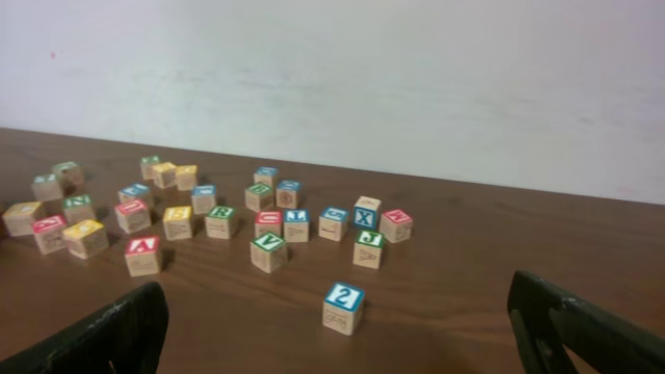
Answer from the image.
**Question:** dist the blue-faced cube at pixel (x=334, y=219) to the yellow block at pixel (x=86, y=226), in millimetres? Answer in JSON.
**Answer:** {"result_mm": 289}

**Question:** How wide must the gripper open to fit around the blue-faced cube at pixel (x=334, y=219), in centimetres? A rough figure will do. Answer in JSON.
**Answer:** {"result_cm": 4}

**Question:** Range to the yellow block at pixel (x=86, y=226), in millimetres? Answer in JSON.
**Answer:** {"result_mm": 386}

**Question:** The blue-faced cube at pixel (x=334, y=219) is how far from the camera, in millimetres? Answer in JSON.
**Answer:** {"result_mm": 423}

